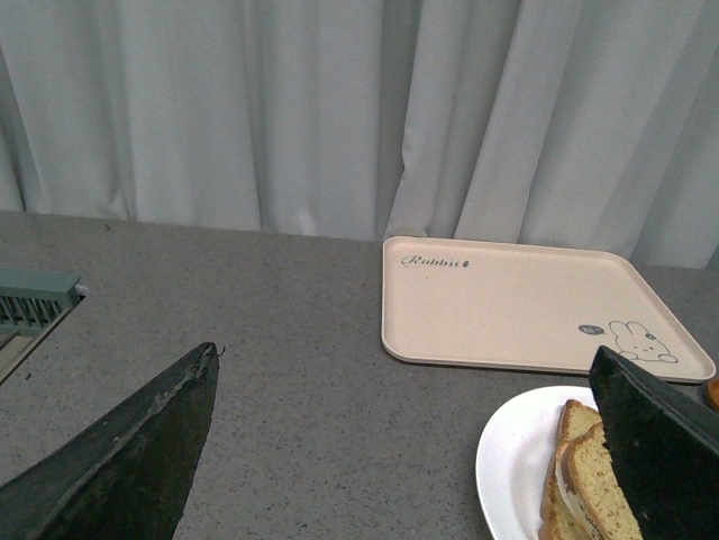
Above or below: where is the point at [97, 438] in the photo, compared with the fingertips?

Below.

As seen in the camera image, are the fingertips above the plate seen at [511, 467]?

Yes.

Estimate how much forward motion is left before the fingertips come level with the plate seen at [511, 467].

16.5 cm.

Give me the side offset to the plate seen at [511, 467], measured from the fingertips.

11.9 cm to the right.

